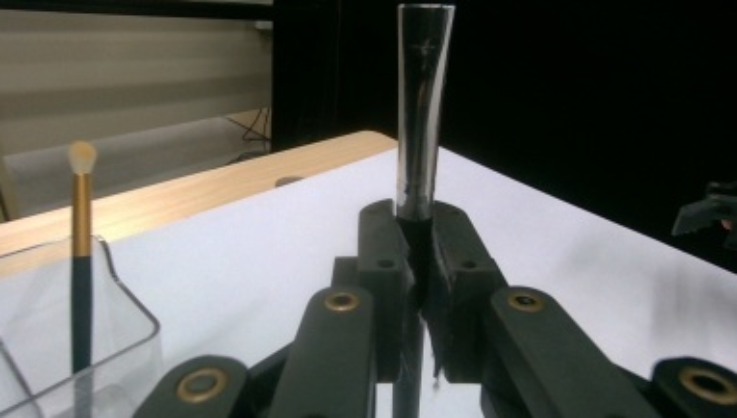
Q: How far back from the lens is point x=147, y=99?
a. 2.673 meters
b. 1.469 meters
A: b.
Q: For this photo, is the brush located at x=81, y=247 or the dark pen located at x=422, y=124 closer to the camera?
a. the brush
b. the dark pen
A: b.
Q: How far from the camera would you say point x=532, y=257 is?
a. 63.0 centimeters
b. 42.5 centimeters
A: b.
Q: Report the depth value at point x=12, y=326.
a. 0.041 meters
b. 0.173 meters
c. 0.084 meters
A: b.
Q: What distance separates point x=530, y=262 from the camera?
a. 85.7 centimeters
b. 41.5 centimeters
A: b.
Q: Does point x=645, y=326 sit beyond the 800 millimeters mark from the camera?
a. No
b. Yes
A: a.
